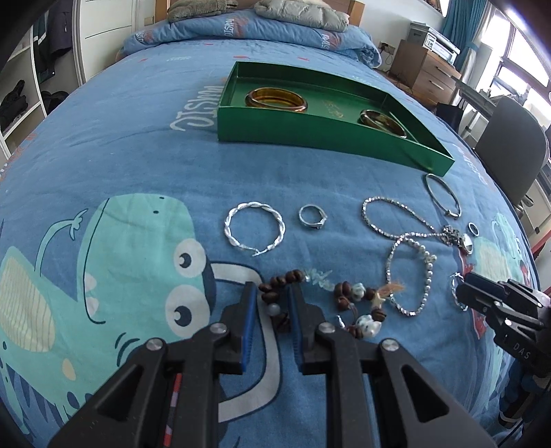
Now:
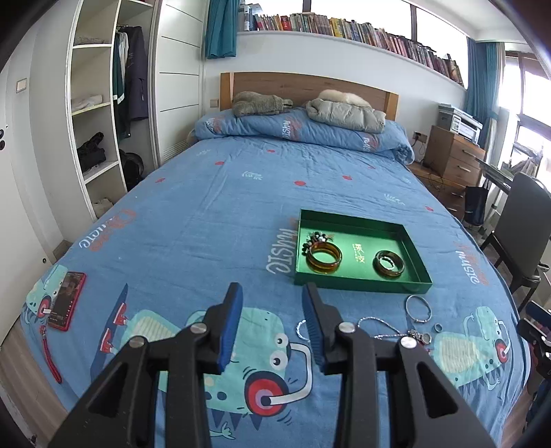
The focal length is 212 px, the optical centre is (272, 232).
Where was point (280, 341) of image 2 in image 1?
[186, 261]
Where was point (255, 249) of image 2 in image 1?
[159, 110]
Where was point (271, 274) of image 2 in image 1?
[178, 133]
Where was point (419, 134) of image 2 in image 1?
[386, 45]
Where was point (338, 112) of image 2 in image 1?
[292, 8]
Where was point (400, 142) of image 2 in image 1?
[365, 43]
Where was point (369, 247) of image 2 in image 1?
[347, 107]
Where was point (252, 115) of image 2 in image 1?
[189, 18]
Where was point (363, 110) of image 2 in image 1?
[322, 9]
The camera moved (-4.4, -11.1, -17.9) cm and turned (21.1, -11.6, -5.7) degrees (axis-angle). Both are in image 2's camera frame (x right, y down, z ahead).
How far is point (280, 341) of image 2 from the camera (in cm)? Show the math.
Match in image 1: (186, 261)
Lens distortion: too large to triangulate
Estimated depth ≈ 29.5 cm
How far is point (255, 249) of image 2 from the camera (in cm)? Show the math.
Match in image 1: (159, 110)
Lens distortion: too large to triangulate
Estimated depth ≈ 45.0 cm
